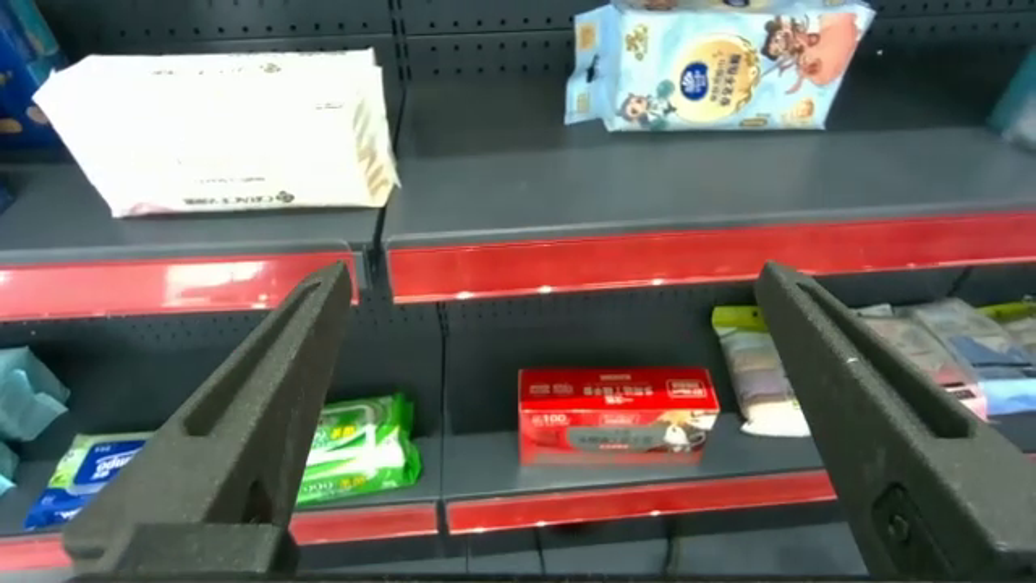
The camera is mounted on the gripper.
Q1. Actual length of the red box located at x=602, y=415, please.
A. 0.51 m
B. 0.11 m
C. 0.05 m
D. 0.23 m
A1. D. 0.23 m

